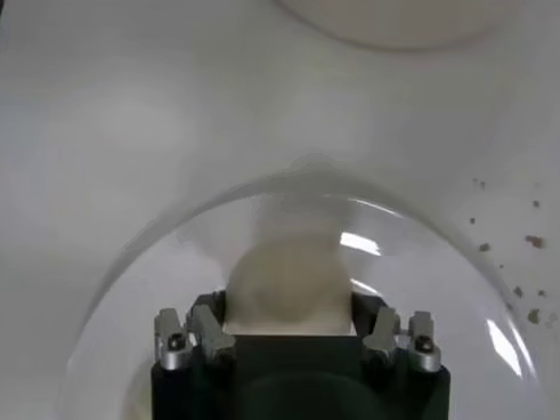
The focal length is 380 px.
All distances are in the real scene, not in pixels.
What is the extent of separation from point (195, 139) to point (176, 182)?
3.6 centimetres

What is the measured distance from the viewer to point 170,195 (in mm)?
283

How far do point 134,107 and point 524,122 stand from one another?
0.315 metres

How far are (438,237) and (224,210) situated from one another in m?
0.149

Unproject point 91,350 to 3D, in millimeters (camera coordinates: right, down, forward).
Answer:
(-121, 91, 237)

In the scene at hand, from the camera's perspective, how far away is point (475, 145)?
12.09 inches

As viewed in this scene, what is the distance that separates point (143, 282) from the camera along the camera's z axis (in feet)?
0.817

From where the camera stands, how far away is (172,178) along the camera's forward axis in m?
0.285

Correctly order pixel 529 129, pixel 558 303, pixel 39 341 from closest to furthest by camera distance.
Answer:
pixel 39 341 < pixel 558 303 < pixel 529 129

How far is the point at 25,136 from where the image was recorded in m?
0.283

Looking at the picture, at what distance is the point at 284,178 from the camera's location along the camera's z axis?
291mm

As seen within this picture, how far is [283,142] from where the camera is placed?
0.973 feet

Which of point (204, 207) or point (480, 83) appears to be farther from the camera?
point (480, 83)

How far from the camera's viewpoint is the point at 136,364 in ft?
0.815

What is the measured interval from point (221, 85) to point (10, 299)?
0.222 meters

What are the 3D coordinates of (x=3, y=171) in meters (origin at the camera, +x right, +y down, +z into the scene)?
(-0.208, -0.029, 0.277)

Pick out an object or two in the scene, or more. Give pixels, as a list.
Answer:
- plate (437, 308)

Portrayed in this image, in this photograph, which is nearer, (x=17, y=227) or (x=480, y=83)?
(x=17, y=227)
